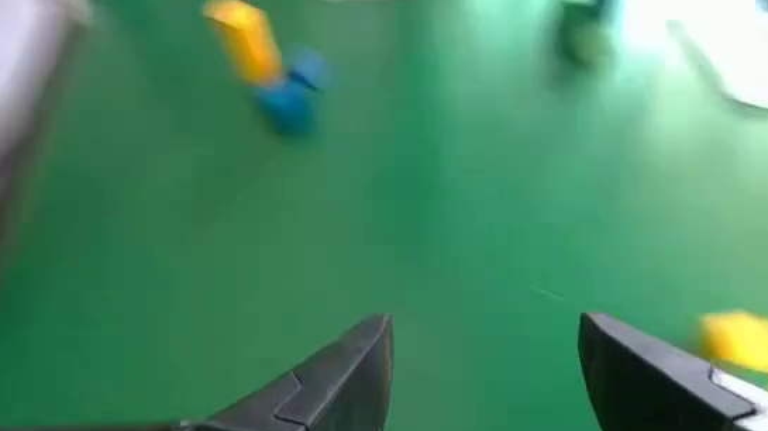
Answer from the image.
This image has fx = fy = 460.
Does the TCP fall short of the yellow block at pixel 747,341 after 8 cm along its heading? yes
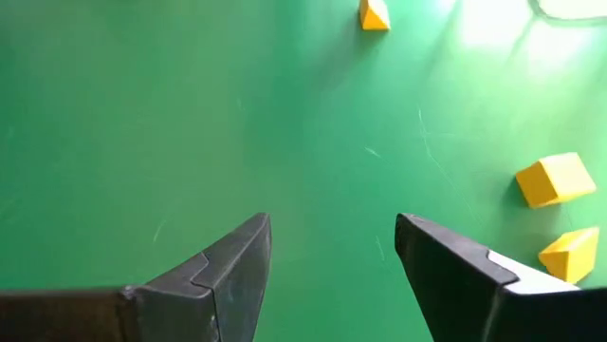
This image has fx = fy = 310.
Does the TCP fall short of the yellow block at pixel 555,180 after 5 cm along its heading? yes
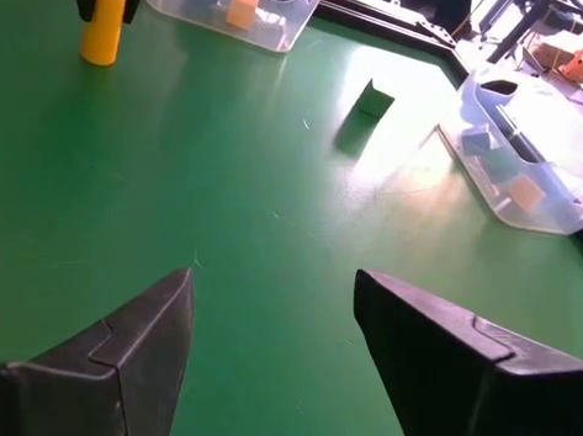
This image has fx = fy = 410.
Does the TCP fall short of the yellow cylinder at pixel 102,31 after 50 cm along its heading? no
